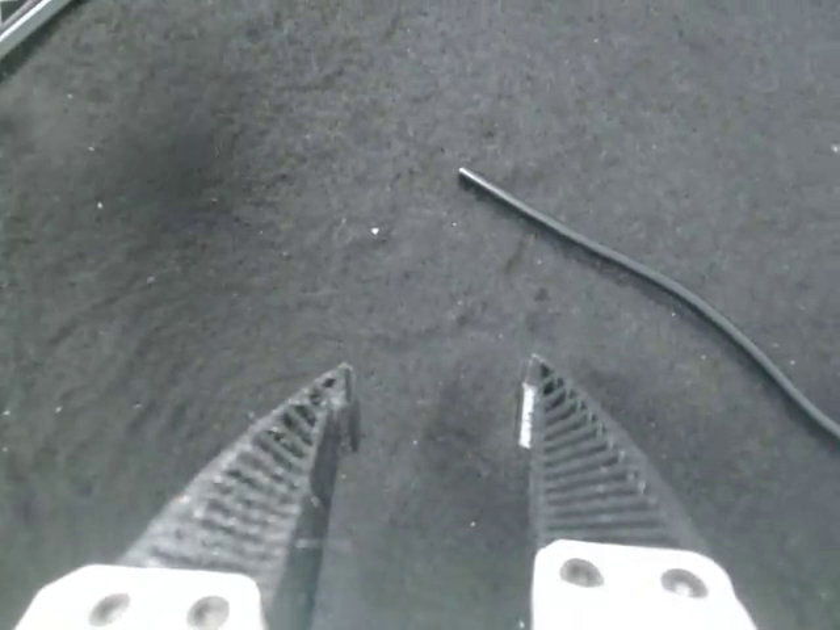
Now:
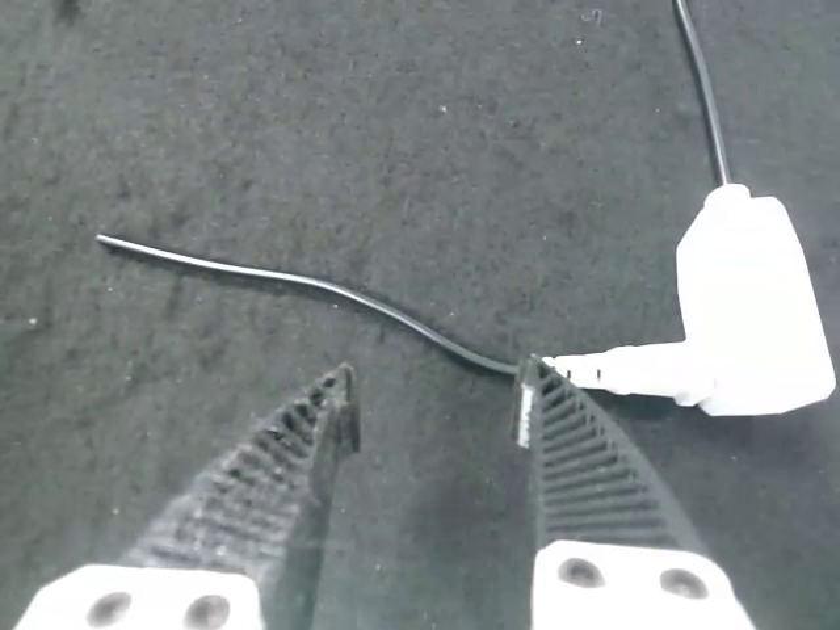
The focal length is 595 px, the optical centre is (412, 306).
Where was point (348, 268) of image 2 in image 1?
[697, 280]
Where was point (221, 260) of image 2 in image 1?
[570, 227]
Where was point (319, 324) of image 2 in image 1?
[655, 327]
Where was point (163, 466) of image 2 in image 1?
[469, 414]
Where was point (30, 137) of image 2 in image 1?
[406, 48]
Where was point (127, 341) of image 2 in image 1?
[460, 281]
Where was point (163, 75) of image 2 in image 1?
[552, 25]
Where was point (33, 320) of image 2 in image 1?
[375, 230]
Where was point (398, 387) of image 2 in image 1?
[722, 419]
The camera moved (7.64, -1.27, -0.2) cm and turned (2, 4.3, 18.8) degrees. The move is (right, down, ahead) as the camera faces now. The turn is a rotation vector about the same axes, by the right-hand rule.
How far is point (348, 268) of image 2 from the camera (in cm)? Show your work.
Match in image 1: (697, 280)
Lens distortion: small
With the camera's turn undone = (697, 280) rotated by (-2, -4.3, -18.8) degrees = (625, 221)
Shift in x = 625 − 348 = 277 px
Pixels from centre = 625 − 412 = 213 px
Depth = (focal length × move right − pixels from centre × move ahead) / shift = (595 × 7.64 − 213 × (-0.2)) / 277 = (4545.8 − (-42.6)) / 277 = 4588.4 / 277 = 16.6 cm
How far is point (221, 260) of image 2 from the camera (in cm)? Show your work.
Match in image 1: (570, 227)
Lens distortion: small
With the camera's turn undone = (570, 227) rotated by (-2, -4.3, -18.8) degrees = (493, 210)
Shift in x = 493 − 221 = 272 px
Pixels from centre = 493 − 412 = 81 px
Depth = (focal length × move right − pixels from centre × move ahead) / shift = (595 × 7.64 − 81 × (-0.2)) / 272 = (4545.8 − (-16.2)) / 272 = 4562 / 272 = 16.8 cm
